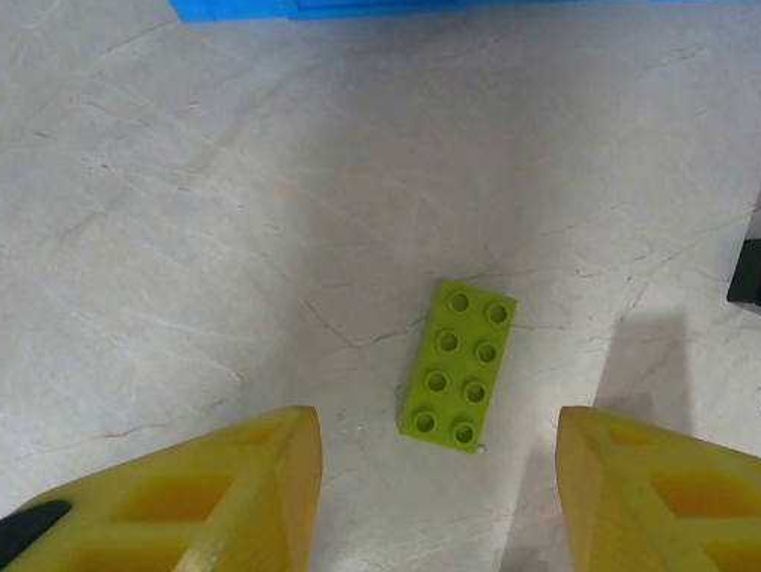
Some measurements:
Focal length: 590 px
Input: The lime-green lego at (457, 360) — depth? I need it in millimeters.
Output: 233
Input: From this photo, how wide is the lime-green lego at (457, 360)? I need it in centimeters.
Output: 3.3
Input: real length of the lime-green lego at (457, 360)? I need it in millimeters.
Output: 62
